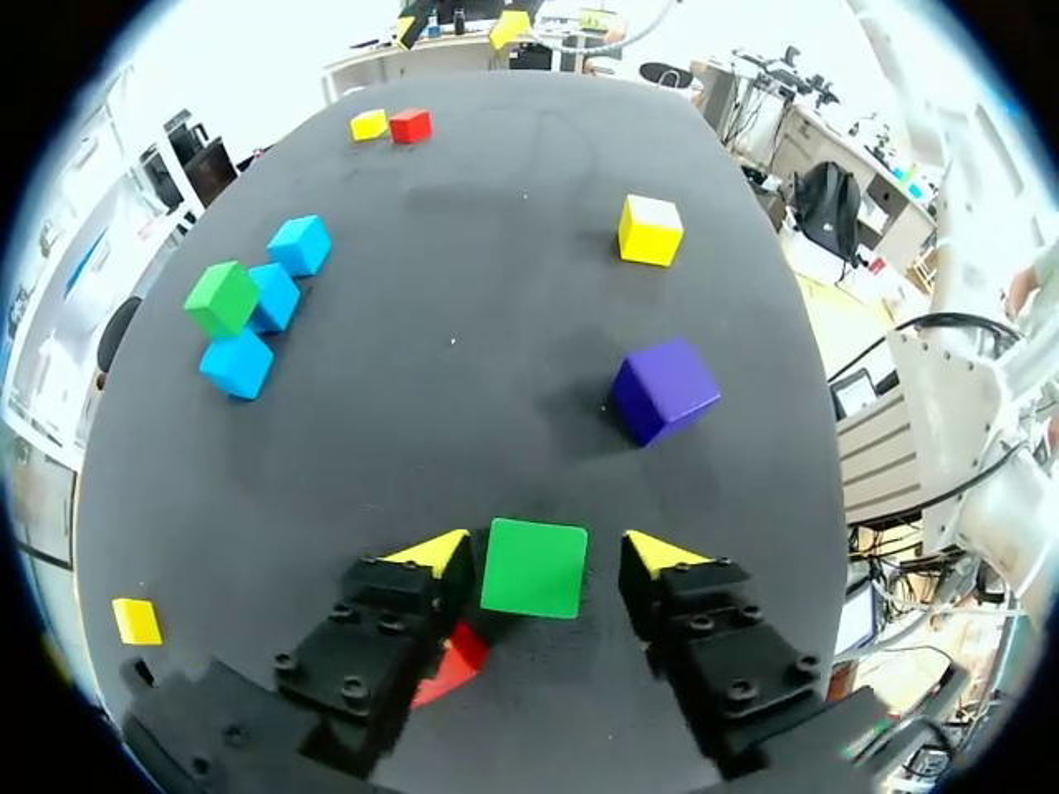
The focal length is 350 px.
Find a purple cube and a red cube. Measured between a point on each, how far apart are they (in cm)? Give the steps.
Purple cube: at (662, 392), depth ≈ 12.3 cm
Red cube: at (450, 664), depth ≈ 8.3 cm
Gap across the image ≈ 11.1 cm
Depth gap = 12.3 − 8.3 = 4.0 cm
Distance = √(gap across the image² + depth gap²) = √(11.1² + 4.0²) = 11.8 cm
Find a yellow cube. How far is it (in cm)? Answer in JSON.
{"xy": [649, 229], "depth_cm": 16.8}
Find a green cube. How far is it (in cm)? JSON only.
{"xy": [533, 568], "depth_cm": 9.7}
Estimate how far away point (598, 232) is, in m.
0.203
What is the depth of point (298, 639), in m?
0.100
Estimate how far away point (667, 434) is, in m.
0.140
